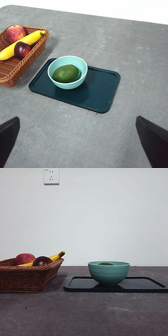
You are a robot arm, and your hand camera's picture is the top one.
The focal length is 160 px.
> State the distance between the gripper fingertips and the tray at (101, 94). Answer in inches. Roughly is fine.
approximately 14 inches
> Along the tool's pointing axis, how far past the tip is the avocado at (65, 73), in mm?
approximately 342 millimetres
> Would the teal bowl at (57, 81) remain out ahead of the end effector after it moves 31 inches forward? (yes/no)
no
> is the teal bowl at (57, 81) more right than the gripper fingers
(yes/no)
no
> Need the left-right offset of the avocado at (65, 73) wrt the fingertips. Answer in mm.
left by 36 millimetres
